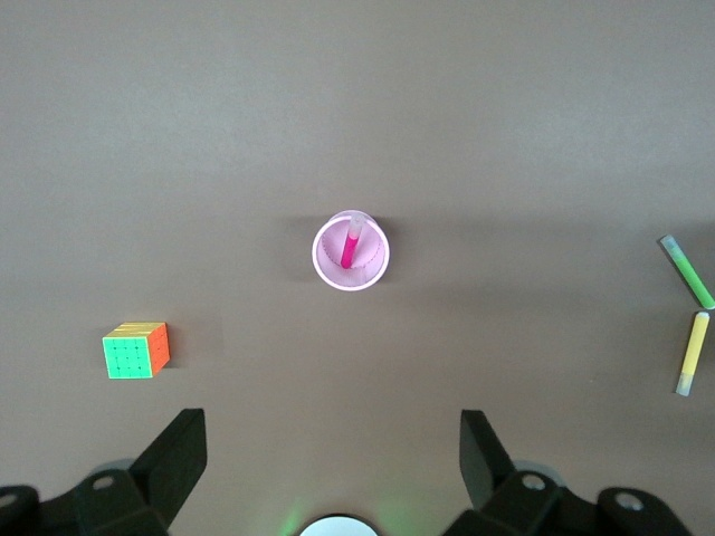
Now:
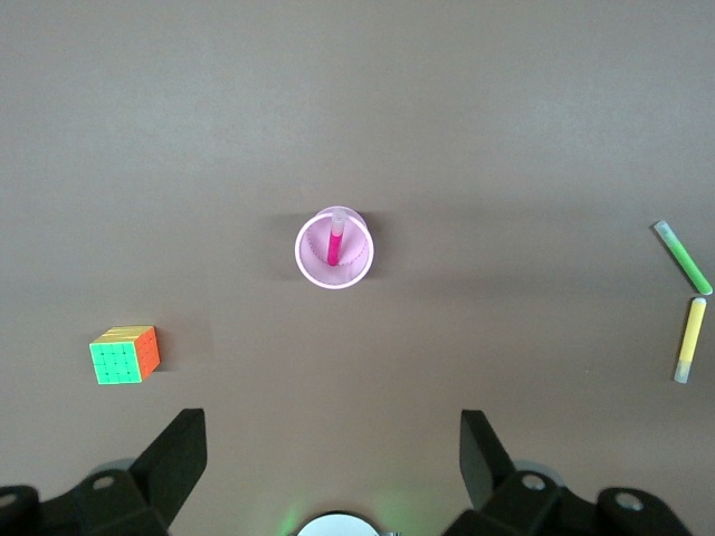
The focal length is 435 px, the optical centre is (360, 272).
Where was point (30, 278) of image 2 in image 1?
[45, 271]
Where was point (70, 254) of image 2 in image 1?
[87, 248]
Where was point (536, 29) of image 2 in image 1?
[553, 45]
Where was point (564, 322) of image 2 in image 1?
[570, 331]
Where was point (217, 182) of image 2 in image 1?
[235, 182]
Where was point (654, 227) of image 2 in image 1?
[660, 241]
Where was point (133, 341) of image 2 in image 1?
[145, 336]
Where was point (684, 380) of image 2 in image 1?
[686, 392]
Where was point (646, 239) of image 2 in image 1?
[652, 253]
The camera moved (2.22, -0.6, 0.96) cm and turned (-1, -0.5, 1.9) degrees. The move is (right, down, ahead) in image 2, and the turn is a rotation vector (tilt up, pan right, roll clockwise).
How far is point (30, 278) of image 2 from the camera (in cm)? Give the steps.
Same point in image 1: (45, 271)
Lens distortion: small
Without the rotation = (45, 271) rotated by (1, 0.5, -1.9) degrees = (51, 274)
Parallax in x = 51 - 30 = 21 px
Pixels from centre = 51 - 360 = -309 px
Depth = (focal length × move right - pixels from centre × move ahead) / parallax = (435 × 2.22 - (-309) × 0.96) / 21 = (965.7 - (-296.64)) / 21 = 1262.34 / 21 = 60.1 cm
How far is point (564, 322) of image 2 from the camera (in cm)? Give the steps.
Same point in image 1: (570, 331)
Lens distortion: small
Without the rotation = (570, 331) rotated by (1, 0.5, -1.9) degrees = (576, 316)
Parallax in x = 576 - 564 = 12 px
Pixels from centre = 576 - 360 = 216 px
Depth = (focal length × move right - pixels from centre × move ahead) / parallax = (435 × 2.22 - 216 × 0.96) / 12 = (965.7 - 207.36) / 12 = 758.34 / 12 = 63.2 cm
